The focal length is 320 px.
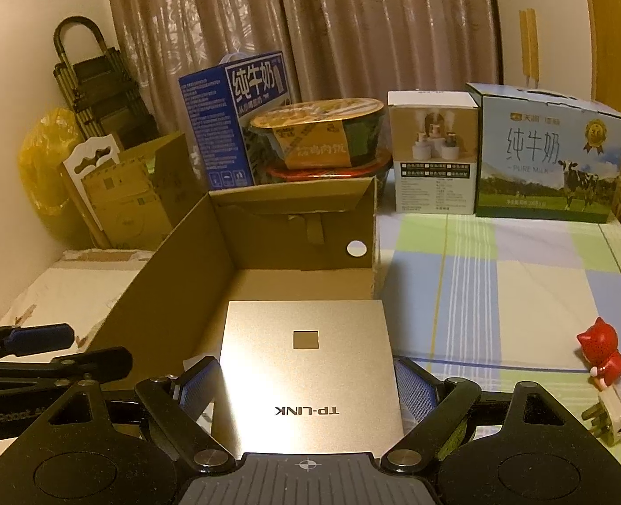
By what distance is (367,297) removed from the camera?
15.25 inches

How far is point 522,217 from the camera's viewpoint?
18.11 inches

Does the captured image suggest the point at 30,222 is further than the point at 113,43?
No

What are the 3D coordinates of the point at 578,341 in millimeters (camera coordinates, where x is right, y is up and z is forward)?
(302, -91, 270)

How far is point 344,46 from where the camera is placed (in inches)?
47.92

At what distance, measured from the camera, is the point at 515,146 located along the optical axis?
40.1cm

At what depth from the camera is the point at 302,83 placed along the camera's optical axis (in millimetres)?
1308

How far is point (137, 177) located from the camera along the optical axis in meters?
1.034

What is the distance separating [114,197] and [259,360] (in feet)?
4.079

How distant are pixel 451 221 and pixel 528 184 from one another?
0.144m

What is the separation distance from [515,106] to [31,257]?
1.839m

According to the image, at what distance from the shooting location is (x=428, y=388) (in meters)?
0.094

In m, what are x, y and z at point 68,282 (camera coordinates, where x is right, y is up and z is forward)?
(-1.016, -0.098, 1.112)

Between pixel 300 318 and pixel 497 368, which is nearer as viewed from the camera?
pixel 300 318

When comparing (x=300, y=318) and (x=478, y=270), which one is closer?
(x=300, y=318)

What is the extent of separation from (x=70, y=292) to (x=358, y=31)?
5.252 feet

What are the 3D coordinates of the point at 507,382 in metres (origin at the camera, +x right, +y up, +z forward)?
(0.194, -0.122, 0.262)

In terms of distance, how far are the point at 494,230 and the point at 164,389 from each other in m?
0.493

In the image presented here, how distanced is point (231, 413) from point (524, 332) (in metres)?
0.326

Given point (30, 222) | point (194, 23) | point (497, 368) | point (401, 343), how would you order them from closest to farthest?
point (497, 368) < point (401, 343) < point (30, 222) < point (194, 23)

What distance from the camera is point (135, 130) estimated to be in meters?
1.624

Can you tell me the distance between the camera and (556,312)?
0.309 metres

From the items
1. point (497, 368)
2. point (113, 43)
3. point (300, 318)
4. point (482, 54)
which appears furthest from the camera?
point (113, 43)
